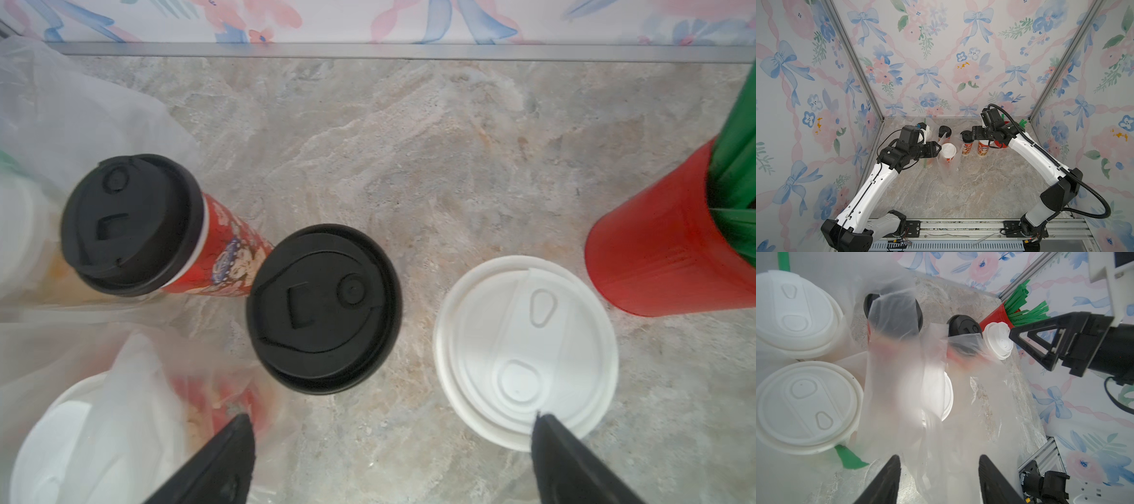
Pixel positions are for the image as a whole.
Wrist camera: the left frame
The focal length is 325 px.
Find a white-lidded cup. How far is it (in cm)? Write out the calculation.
Position in the image: (523, 353)
Opposite edges: (436, 374), (613, 328)
Size in the image = sqrt((613 - 436)^2 + (374 - 328)^2) = 183 px
Real size ≈ 8.8 cm
Distance = focal length * real size / size in the image = 325 * 8.8 / 183 = 15.6 cm
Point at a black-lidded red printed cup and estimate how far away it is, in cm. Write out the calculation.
Position in the image: (324, 309)
Opposite edges: (263, 263), (387, 357)
Size in the image = sqrt((387 - 263)^2 + (357 - 263)^2) = 156 px
Real size ≈ 8.5 cm
Distance = focal length * real size / size in the image = 325 * 8.5 / 156 = 17.7 cm
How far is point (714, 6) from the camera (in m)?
0.352
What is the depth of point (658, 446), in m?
0.292
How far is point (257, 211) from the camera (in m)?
0.395
